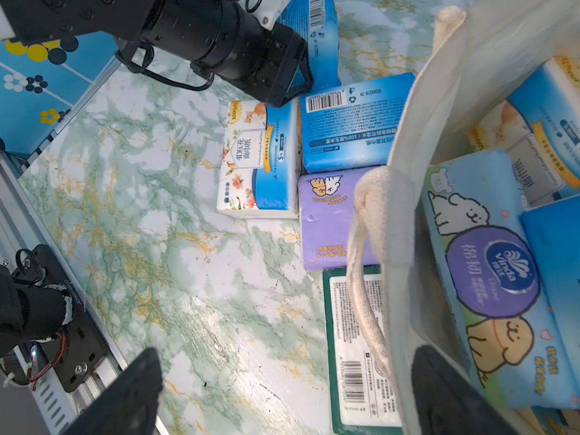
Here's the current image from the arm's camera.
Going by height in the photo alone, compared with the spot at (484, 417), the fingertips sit higher.
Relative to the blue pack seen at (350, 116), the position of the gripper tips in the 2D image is lower.
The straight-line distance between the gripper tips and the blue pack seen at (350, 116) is 29.0 centimeters.
